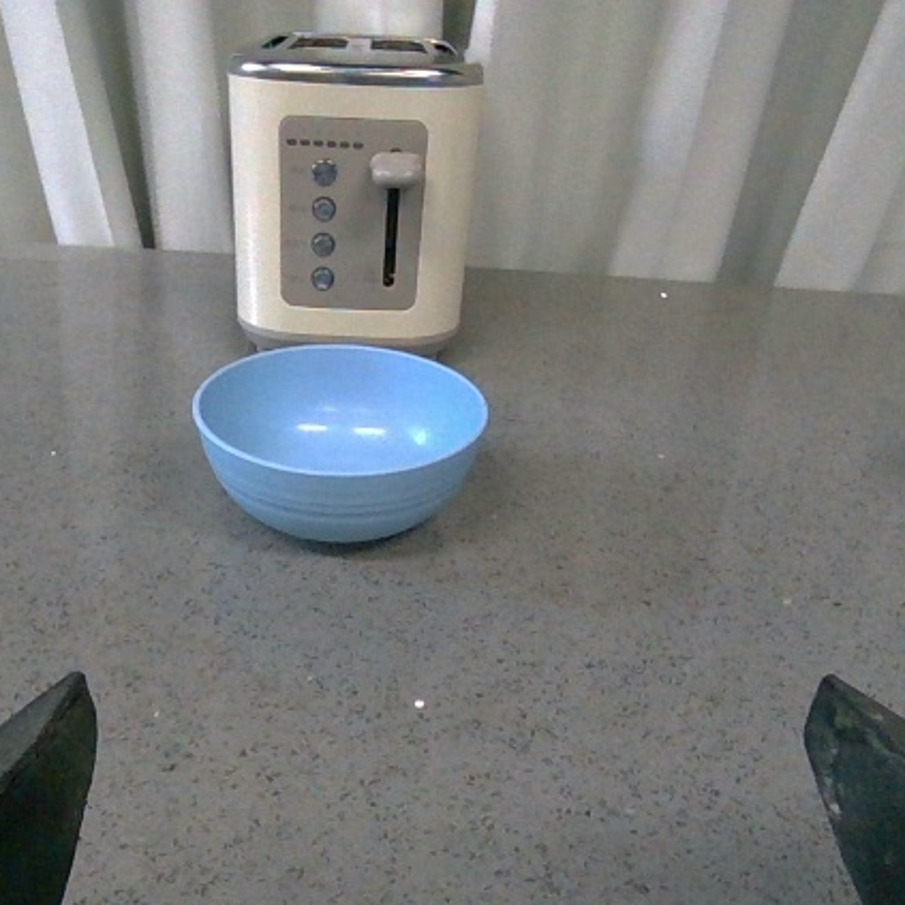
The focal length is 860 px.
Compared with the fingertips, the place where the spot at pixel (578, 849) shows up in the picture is lower.
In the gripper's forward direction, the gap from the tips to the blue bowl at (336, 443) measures 340 mm.
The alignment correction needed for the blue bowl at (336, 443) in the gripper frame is 22 mm to the left and 121 mm down.
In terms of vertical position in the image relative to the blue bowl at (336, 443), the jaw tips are further down.
